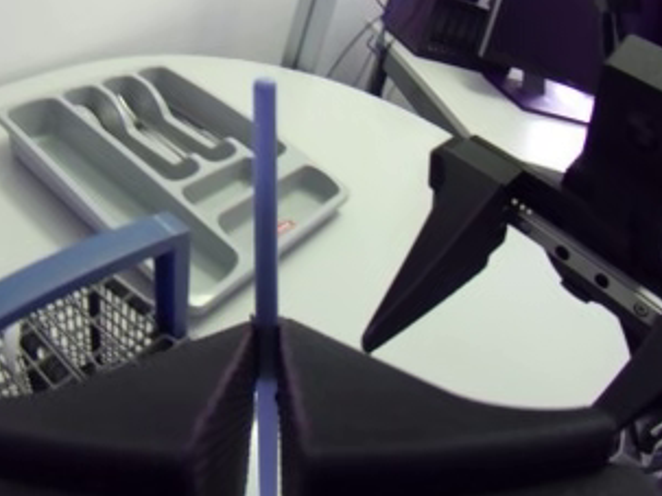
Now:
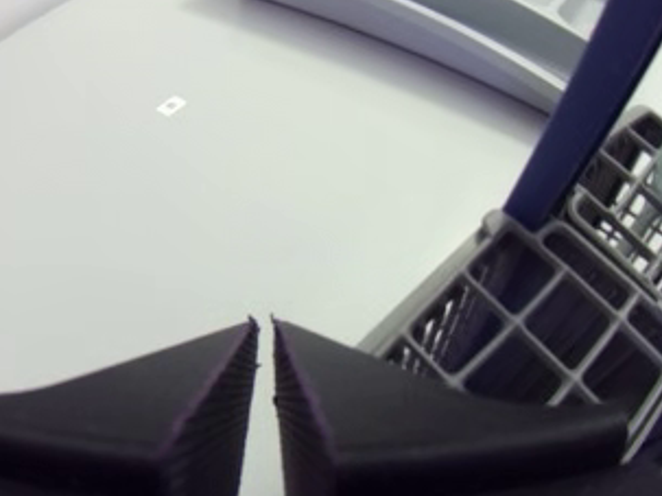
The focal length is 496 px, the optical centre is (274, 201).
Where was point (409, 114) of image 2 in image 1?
hidden
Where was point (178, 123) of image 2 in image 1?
out of view
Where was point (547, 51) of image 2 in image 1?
[201, 247]
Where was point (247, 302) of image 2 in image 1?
out of view
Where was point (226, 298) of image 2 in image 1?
out of view
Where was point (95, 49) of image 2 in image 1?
out of view
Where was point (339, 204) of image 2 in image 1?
out of view
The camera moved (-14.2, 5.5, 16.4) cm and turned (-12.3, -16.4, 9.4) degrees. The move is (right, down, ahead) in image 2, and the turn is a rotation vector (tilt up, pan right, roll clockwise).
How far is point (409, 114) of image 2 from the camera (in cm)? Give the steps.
Match in image 1: hidden, so can't triangulate
Depth by eye ≈ 31.2 cm
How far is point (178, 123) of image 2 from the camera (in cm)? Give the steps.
Match in image 1: out of view, so can't triangulate
Depth by eye ≈ 32.4 cm
